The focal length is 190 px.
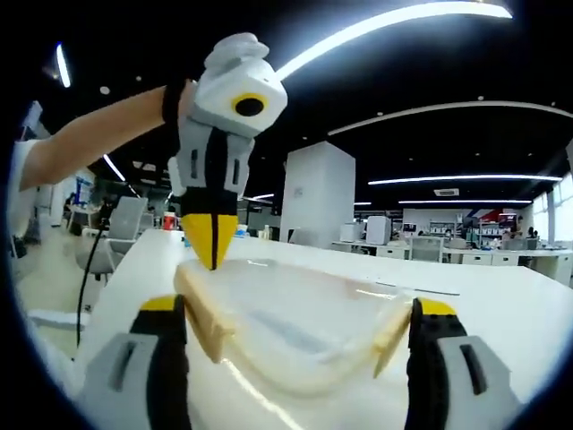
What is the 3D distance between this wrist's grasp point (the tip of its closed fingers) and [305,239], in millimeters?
2299

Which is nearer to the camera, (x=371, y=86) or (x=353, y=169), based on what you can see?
(x=371, y=86)

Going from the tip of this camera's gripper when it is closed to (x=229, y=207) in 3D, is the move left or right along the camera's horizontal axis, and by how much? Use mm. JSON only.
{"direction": "left", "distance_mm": 68}

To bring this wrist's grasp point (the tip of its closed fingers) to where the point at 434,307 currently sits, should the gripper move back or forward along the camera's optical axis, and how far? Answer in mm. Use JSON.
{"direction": "back", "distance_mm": 50}

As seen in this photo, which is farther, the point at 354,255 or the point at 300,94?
the point at 300,94

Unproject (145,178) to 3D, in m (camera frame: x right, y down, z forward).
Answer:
(-5.015, -1.287, 4.669)

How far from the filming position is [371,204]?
5.395 m

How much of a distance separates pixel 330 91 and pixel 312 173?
149.8cm

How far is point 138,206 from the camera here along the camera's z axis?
110.6cm

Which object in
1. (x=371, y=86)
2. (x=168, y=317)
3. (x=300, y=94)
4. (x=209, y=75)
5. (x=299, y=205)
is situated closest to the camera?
(x=168, y=317)

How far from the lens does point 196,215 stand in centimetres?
13.0

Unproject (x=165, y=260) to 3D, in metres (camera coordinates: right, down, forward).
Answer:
(-0.360, 0.117, 0.415)

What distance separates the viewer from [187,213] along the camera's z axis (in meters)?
0.125

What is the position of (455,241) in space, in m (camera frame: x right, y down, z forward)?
(2.350, 0.355, 2.048)

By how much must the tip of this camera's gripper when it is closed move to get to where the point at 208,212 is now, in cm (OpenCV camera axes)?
(-8.1, -5.9, 1.0)

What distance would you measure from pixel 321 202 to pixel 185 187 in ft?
9.819

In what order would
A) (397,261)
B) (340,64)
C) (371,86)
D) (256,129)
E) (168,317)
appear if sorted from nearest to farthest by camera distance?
(168,317), (256,129), (397,261), (340,64), (371,86)

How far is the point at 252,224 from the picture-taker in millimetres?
5106

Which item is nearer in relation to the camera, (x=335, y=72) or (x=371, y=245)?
(x=335, y=72)

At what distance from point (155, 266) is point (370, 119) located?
3058mm

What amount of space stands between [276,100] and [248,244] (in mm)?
1115

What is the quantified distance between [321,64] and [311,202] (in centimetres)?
219.0

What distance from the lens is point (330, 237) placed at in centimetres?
312.0

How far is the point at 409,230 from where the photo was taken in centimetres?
533.5

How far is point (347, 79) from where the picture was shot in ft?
6.082

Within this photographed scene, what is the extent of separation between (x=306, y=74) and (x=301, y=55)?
0.523 m

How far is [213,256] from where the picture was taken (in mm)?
140
